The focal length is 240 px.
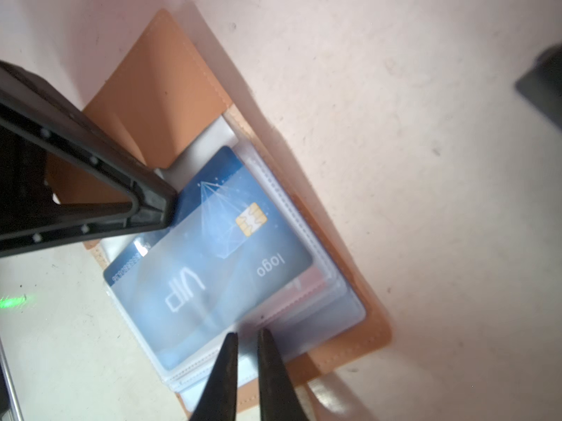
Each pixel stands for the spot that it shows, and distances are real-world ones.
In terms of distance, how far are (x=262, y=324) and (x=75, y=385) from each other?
17.0 centimetres

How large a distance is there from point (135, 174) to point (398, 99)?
97 millimetres

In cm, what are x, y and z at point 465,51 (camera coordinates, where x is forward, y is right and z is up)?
(7.7, 5.3, 4.3)

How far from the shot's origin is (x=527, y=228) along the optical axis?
74 millimetres

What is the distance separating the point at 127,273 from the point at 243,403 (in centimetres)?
7.7

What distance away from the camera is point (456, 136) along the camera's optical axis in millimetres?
78

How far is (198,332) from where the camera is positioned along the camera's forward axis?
0.100 m

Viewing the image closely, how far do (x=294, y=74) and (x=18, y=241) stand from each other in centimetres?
12.0

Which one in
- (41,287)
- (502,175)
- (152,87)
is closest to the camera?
(502,175)

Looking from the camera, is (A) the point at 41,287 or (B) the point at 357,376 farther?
(A) the point at 41,287

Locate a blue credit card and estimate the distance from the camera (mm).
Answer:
(216, 255), 95 mm

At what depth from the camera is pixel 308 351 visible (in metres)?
0.093

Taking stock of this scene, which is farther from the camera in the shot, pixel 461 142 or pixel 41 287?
pixel 41 287

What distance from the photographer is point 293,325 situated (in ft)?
0.299

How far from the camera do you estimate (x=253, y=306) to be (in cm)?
9.2

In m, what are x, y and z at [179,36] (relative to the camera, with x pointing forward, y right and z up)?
(0.094, -0.043, 0.069)

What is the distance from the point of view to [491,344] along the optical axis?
0.258 ft

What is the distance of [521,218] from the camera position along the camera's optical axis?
7.5cm
